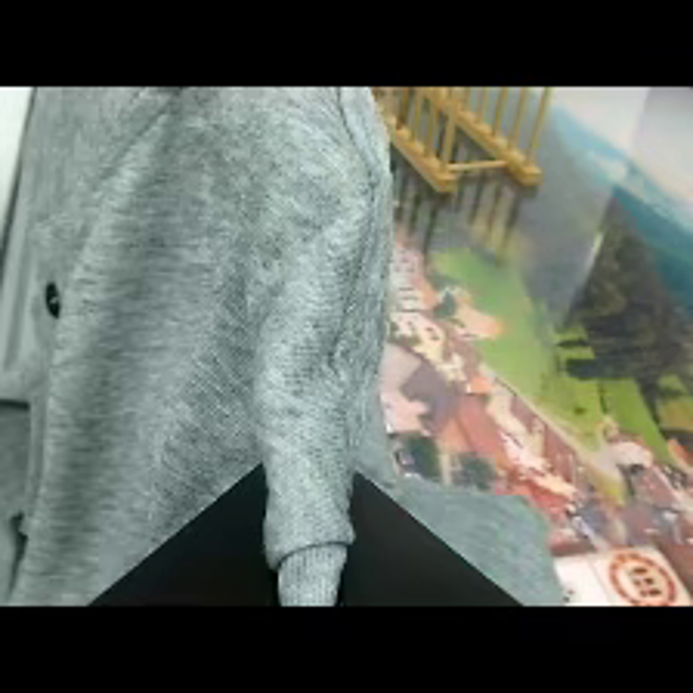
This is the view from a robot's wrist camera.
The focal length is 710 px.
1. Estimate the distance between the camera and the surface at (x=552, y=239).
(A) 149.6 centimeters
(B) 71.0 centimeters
(B) 71.0 centimeters
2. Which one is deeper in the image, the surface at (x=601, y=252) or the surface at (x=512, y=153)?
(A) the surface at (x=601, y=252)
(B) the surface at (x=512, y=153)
(B) the surface at (x=512, y=153)
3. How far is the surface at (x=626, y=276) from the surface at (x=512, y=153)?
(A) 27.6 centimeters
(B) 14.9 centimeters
(A) 27.6 centimeters
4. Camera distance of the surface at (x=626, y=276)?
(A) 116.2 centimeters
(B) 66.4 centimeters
(B) 66.4 centimeters
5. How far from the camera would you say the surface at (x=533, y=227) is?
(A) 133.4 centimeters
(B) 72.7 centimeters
(B) 72.7 centimeters
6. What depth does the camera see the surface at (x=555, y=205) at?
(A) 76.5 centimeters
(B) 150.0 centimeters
(A) 76.5 centimeters
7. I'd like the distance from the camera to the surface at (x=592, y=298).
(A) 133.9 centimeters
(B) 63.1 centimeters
(B) 63.1 centimeters
